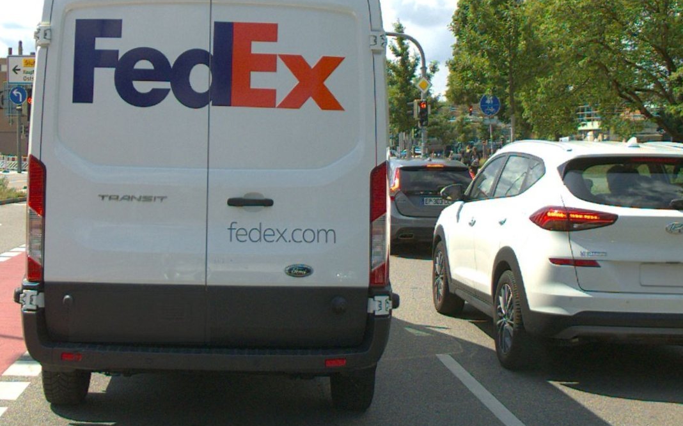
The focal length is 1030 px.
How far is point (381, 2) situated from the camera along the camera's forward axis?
541cm

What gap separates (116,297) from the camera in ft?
17.1

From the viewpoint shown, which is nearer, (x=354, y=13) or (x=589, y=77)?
(x=354, y=13)

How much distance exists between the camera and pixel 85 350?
16.9 ft

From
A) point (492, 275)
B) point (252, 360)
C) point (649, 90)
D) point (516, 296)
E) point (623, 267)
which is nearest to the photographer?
point (252, 360)

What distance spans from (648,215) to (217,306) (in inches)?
128

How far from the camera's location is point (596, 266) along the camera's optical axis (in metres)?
7.12

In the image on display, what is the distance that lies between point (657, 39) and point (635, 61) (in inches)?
43.0

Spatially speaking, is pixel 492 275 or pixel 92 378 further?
pixel 492 275

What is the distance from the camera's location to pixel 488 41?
71.5 feet

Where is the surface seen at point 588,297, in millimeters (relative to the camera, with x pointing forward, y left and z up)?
(7091, -1633, -535)

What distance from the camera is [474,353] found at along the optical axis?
27.1ft

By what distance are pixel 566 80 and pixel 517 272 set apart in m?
25.7

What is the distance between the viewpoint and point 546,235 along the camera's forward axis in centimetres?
733

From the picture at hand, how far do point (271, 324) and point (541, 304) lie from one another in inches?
101

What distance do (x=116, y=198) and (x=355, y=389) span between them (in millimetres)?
1555

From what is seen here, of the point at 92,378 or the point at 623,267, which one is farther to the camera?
the point at 623,267

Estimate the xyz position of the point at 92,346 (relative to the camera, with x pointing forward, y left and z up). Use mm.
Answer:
(5179, 1260, -646)

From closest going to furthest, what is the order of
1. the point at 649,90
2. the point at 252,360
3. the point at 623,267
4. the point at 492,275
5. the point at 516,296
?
the point at 252,360
the point at 623,267
the point at 516,296
the point at 492,275
the point at 649,90

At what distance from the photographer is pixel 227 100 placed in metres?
5.27

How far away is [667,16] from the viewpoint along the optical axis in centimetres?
3267

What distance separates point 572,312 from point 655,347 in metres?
0.57

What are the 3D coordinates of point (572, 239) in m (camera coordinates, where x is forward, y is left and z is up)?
(7.19, -1.55, -0.17)
